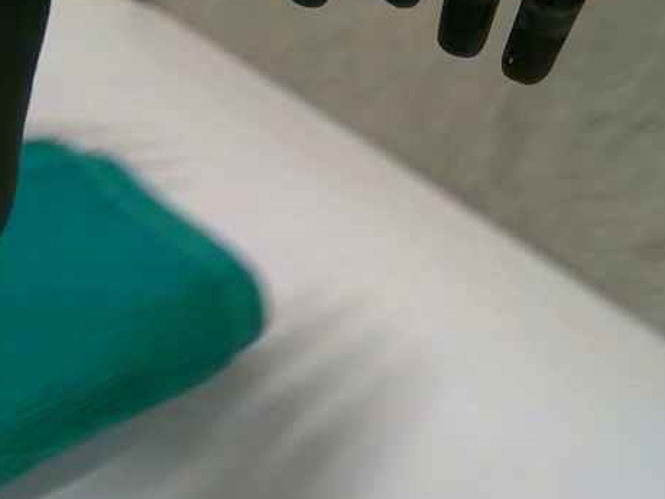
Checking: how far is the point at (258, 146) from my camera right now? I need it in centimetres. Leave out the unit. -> 53.9
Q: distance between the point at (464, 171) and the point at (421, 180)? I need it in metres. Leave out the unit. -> 0.051
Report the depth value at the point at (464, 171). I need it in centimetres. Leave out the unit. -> 66.1
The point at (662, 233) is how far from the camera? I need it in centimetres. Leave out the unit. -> 57.6
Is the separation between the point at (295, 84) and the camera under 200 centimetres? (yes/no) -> yes
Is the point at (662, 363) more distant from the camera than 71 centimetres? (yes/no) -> no
